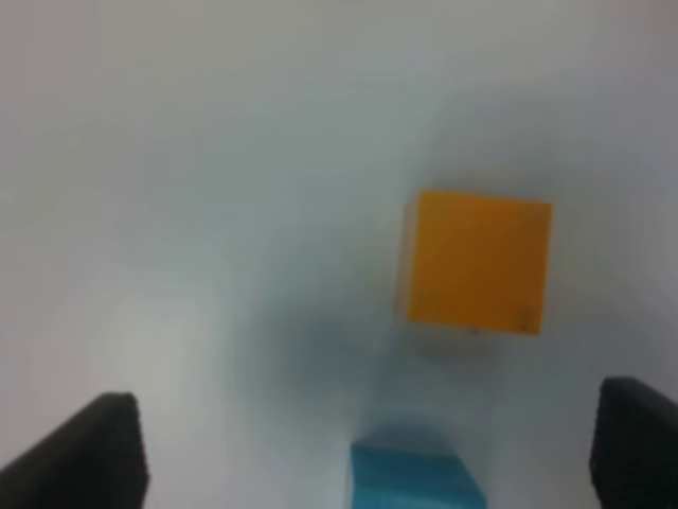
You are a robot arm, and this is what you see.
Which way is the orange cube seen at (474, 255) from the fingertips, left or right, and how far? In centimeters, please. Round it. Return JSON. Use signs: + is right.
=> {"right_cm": 4}
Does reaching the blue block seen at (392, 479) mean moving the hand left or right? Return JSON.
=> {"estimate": "right"}
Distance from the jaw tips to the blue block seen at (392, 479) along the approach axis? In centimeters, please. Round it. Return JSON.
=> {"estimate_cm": 5}
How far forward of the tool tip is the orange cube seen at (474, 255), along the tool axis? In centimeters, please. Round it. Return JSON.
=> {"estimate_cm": 7}
